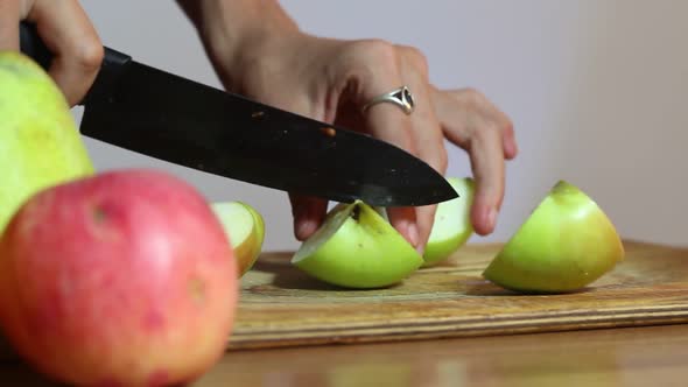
[request] To grasp the knife at (244, 138), what opening width is needed in cm? Round it.
[reply] 3
[request] Of the black knife handle and the silver ring at (395, 99), which has the smaller depth?
[reply] black knife handle
[request] How far back from the lens is the knife at (244, 138) in cm? Round it.
[reply] 58
[request] 6cm wide hole, the black knife handle pass or not
Answer yes or no.
[reply] Yes.
